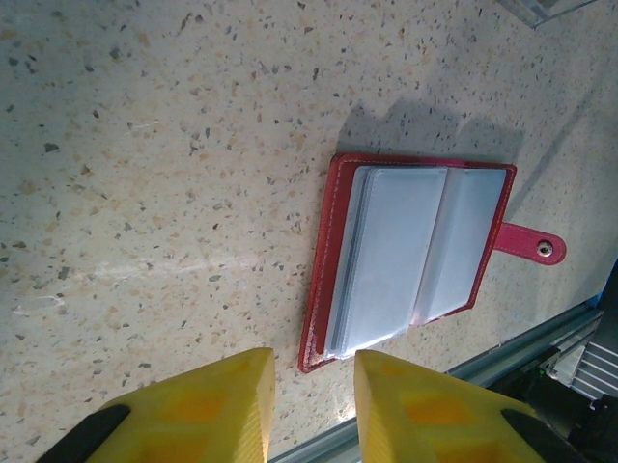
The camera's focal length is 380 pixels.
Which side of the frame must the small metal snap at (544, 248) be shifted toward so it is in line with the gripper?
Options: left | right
left
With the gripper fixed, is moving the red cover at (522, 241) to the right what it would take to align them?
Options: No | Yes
No
